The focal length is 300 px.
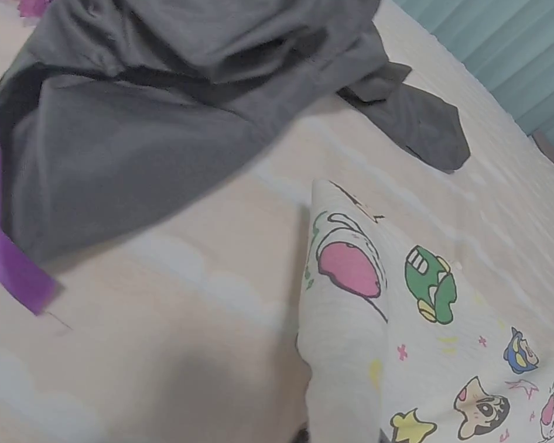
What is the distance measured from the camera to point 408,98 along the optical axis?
32.4 cm

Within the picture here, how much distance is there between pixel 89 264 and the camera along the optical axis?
0.116 metres

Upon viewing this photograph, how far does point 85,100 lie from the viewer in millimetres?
132

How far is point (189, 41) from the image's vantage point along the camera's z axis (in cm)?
14.6

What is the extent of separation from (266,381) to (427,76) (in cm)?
58.3

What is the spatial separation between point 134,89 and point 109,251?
0.292 ft

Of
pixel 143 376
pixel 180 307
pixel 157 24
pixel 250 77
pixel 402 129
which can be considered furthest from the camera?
pixel 402 129

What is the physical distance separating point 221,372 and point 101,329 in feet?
0.162

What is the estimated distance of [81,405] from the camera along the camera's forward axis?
0.087 meters

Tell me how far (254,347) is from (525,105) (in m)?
1.743

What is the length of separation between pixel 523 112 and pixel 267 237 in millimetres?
1711

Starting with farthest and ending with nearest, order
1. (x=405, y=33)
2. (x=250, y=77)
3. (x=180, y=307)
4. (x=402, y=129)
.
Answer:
(x=405, y=33)
(x=402, y=129)
(x=250, y=77)
(x=180, y=307)

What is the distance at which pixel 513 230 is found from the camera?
1.095ft

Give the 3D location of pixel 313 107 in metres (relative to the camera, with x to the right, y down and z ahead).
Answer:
(0.027, -0.095, 0.248)

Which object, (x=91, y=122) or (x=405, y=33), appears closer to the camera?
(x=91, y=122)

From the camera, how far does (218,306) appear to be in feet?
0.424

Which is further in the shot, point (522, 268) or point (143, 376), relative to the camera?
point (522, 268)

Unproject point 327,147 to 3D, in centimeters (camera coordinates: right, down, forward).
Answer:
(3.7, -5.7, 22.7)

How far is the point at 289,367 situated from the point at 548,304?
385 mm

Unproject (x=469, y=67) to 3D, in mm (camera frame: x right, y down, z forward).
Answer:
(856, -761, 1183)

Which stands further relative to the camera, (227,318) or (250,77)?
(250,77)

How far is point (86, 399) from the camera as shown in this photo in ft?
0.291

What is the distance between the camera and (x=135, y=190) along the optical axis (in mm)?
128
